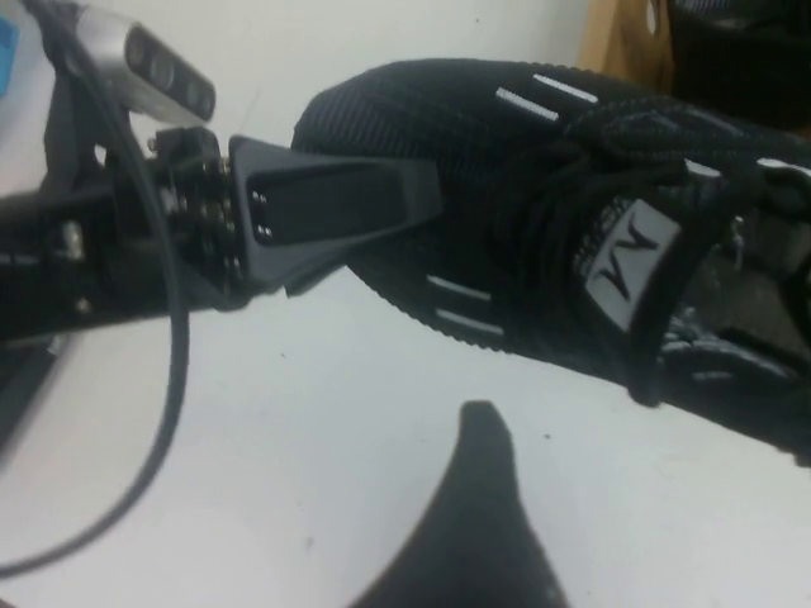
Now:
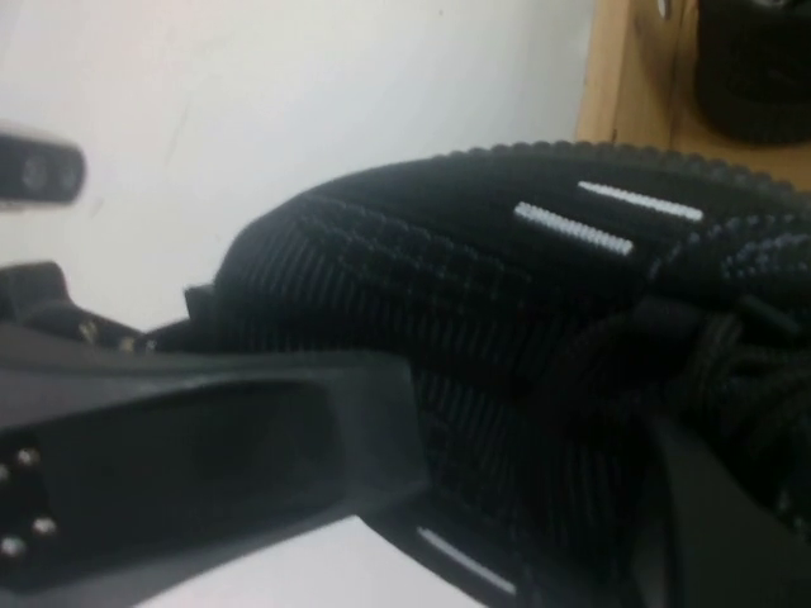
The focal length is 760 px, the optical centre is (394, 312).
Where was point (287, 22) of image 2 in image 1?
[351, 23]
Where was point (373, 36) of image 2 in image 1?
[422, 38]
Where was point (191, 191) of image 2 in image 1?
hidden
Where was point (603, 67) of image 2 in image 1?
[593, 65]
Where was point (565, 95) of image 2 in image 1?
hidden
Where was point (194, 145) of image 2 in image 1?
[264, 122]
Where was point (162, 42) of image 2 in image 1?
[243, 35]
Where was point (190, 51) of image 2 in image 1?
[266, 43]
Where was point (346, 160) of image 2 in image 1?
hidden
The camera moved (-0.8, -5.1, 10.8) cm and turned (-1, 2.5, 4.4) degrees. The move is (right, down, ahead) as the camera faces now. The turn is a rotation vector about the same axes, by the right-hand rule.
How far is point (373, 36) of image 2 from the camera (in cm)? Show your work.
Match in image 1: (422, 38)
Lens distortion: small
With the camera's turn undone = (422, 38) rotated by (1, -2.5, -4.4) degrees = (367, 23)
Parallax in y = 23 - 36 = -13 px
Pixels from centre = 23 - 312 = -289 px
Depth = (focal length · move down - pixels from centre · move ahead) / parallax = (760 · (-5.1) - (-289) · 10.8) / (-13) = (-3876 - (-3121.2)) / (-13) = -754.8 / (-13) = 58.1 cm
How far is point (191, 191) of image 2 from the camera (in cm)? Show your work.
Match in image 1: hidden, so can't triangulate
Estimated depth ≈ 64.4 cm
